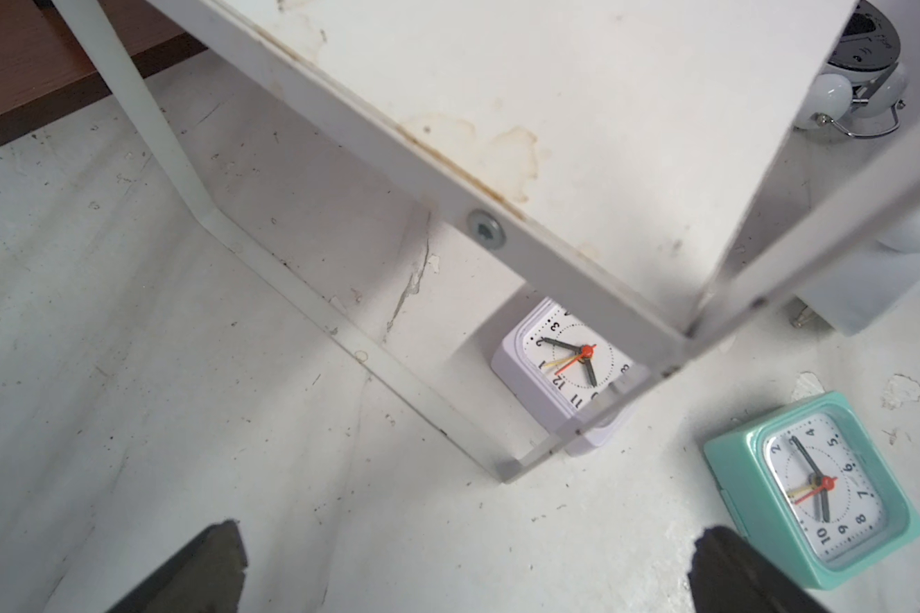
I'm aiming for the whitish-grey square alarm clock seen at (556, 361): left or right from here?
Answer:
Right.
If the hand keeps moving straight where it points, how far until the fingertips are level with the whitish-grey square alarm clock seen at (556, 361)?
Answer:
12.0 centimetres.
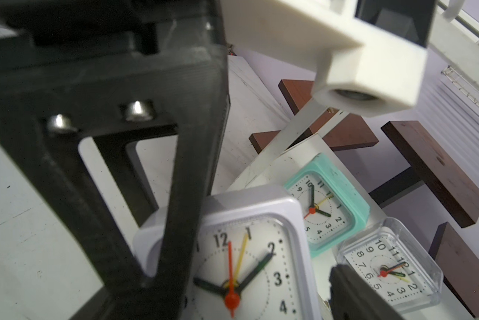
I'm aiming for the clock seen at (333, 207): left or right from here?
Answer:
Right.
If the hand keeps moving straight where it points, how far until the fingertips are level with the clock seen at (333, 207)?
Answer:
9.5 centimetres.
